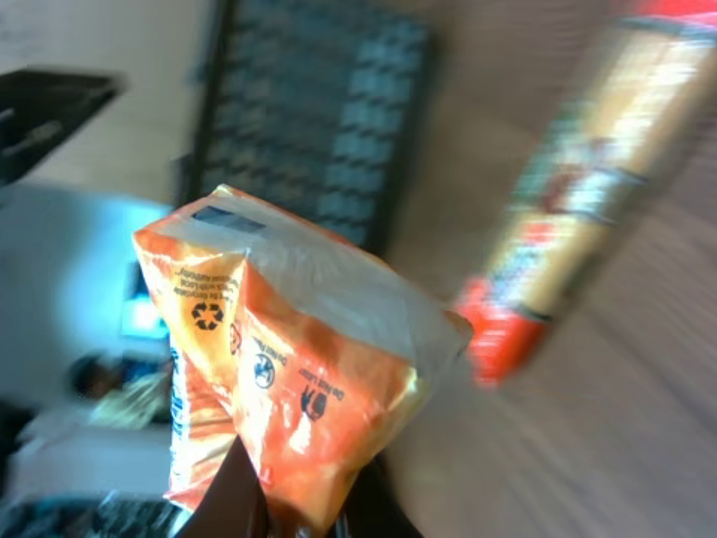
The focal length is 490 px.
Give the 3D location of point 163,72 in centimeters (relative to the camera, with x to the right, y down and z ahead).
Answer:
(-34.7, -35.0, 82.7)

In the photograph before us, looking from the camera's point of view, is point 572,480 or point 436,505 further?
point 436,505

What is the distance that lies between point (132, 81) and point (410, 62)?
0.53 metres

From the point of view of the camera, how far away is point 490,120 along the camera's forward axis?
1.553 ft

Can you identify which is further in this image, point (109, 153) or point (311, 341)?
point (109, 153)

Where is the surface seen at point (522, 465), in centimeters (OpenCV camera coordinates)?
(11.3, 13.7, 34.9)

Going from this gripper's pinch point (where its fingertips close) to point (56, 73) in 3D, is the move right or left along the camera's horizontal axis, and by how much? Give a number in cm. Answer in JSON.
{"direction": "left", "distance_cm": 20.4}

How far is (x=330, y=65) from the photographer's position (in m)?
0.53

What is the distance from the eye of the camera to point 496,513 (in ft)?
1.19

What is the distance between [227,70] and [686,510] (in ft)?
1.63

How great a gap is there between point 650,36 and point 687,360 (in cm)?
17.8

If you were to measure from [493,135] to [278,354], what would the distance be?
44.0 cm

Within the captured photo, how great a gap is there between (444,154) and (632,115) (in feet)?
0.86

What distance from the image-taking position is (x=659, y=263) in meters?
0.29

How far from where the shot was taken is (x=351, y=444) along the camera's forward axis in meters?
0.06

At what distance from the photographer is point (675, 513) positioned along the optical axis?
25.4 cm

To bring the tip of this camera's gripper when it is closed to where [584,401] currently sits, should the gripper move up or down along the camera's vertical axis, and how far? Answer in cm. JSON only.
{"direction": "down", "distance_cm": 4.8}

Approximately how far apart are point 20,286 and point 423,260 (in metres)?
2.57

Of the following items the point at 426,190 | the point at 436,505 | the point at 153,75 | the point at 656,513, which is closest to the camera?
the point at 656,513

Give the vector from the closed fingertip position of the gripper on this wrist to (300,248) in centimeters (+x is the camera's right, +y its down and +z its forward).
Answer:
(-0.1, -3.8, -0.8)

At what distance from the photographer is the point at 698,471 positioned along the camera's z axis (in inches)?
9.81

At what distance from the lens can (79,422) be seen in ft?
1.37

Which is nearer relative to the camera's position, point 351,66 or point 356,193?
point 351,66

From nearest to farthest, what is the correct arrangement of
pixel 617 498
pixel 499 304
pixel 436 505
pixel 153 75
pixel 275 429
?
pixel 275 429 < pixel 617 498 < pixel 499 304 < pixel 436 505 < pixel 153 75

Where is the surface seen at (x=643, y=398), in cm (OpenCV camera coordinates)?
(15.5, 7.1, 28.1)

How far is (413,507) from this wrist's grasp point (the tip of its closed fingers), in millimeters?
413

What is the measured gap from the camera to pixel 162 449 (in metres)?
0.44
